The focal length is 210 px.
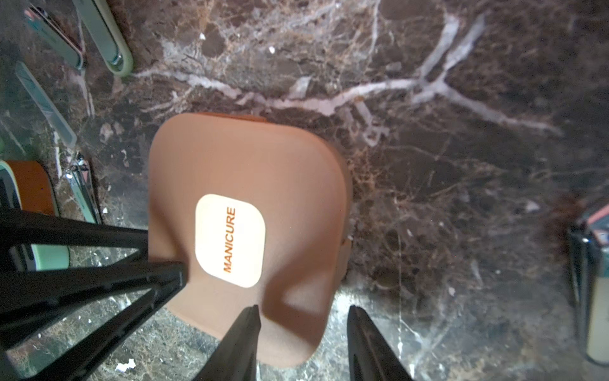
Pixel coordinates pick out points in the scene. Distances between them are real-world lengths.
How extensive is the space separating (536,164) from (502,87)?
0.031 m

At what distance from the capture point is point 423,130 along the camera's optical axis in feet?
0.306

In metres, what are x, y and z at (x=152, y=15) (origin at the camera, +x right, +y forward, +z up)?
(-0.093, 0.133, 0.105)

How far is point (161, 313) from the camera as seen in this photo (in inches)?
6.67

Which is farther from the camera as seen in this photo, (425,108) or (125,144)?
(125,144)

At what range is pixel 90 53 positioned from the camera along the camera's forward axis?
6.14 inches

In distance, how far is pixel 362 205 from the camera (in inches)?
4.19

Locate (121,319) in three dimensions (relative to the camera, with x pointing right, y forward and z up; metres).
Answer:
(-0.083, 0.098, -0.053)

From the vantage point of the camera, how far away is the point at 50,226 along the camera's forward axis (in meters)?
0.099

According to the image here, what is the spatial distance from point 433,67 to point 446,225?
64mm

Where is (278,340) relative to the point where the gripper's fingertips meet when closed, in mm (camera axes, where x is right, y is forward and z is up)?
(-12, 4, -12)

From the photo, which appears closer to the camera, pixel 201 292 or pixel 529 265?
pixel 529 265

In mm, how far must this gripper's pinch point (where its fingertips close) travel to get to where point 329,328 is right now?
37

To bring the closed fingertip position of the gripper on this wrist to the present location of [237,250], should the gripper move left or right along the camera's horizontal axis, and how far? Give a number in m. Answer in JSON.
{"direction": "left", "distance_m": 0.031}

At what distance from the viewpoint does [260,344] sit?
10.3 centimetres

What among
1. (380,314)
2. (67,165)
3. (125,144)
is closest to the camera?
(380,314)

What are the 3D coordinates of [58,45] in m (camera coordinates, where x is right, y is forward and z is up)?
(-0.179, 0.157, 0.103)

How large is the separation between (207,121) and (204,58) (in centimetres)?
5.3

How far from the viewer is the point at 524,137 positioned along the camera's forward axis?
82 millimetres

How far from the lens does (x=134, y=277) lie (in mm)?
94

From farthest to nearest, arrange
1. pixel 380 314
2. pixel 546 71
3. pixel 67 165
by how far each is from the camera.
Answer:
pixel 67 165 → pixel 380 314 → pixel 546 71

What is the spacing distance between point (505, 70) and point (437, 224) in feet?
0.201

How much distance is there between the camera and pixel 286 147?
86mm

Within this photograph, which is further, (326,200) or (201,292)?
(201,292)

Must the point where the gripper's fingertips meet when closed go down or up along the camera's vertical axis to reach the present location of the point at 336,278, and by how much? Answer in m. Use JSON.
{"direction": "up", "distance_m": 0.017}

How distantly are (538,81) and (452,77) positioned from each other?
0.091ft

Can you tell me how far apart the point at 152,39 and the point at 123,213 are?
120 mm
